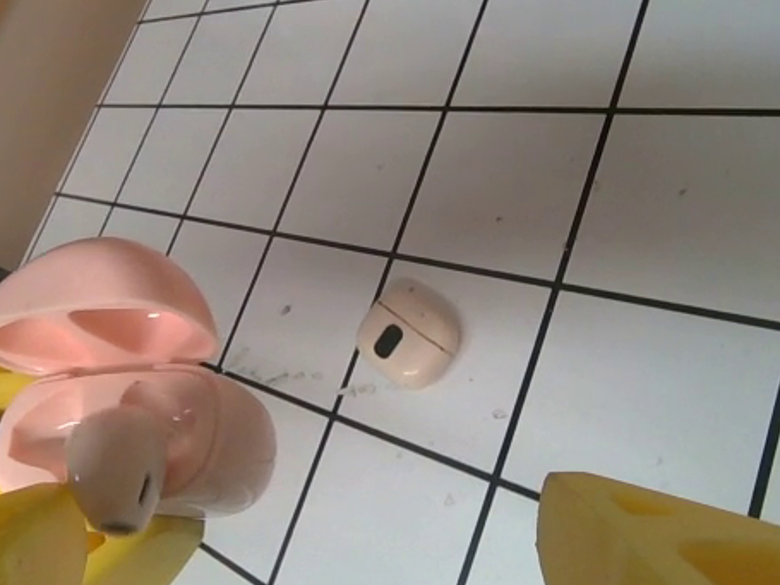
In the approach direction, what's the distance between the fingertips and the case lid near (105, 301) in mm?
approx. 16 mm
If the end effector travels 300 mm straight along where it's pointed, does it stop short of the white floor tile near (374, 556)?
nope
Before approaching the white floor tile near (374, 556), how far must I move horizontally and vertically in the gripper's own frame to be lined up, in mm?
right 39 mm / down 211 mm
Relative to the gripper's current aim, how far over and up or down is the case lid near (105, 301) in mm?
left 29 mm / up 24 mm
